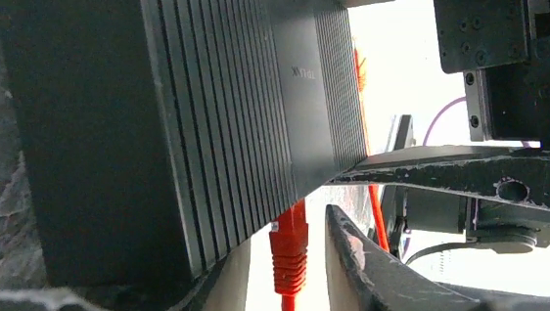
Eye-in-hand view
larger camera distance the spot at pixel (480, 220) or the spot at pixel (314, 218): the spot at pixel (480, 220)
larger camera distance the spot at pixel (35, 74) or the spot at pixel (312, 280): the spot at pixel (312, 280)
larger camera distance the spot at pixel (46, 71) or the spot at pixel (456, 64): the spot at pixel (456, 64)
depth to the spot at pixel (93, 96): 74 mm
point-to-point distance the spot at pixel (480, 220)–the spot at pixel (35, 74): 373 mm
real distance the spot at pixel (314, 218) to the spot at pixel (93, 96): 178 mm
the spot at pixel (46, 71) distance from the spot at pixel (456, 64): 170 mm
